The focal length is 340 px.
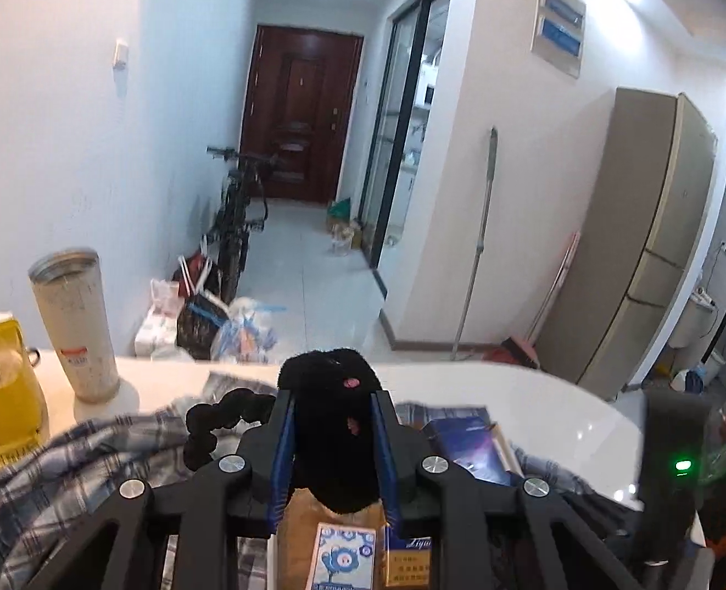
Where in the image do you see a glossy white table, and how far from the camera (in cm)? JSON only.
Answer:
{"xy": [554, 397], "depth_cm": 48.3}

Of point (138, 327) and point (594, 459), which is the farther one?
point (138, 327)

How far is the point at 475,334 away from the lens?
178.0 centimetres

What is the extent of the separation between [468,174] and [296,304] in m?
1.217

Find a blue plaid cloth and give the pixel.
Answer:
[33, 469]

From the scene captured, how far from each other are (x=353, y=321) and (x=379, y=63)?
2414mm

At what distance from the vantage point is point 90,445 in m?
0.195

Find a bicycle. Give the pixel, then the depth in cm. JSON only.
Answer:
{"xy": [238, 206], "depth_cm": 213.1}

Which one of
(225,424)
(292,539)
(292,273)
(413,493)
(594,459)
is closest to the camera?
(413,493)

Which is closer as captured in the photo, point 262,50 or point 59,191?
point 59,191

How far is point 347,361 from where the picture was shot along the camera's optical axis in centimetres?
13.2

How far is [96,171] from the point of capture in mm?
762

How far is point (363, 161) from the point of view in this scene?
302.8cm

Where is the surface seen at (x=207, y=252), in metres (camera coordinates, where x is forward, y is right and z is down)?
(1.931, -0.961, -0.271)

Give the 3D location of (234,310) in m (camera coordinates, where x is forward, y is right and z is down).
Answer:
(1.479, -0.590, 0.067)

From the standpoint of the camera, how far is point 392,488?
71mm

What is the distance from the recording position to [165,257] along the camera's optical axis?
1581mm

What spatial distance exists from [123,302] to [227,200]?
1305mm

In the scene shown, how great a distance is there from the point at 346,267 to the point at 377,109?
4.866 feet

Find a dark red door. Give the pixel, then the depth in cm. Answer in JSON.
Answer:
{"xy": [301, 112], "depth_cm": 341.8}

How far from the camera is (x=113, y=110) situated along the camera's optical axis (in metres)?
0.760
